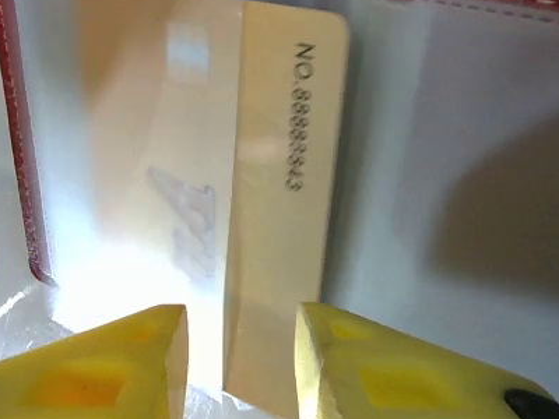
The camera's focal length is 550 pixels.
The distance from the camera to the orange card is 4in.
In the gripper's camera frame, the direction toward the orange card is up.
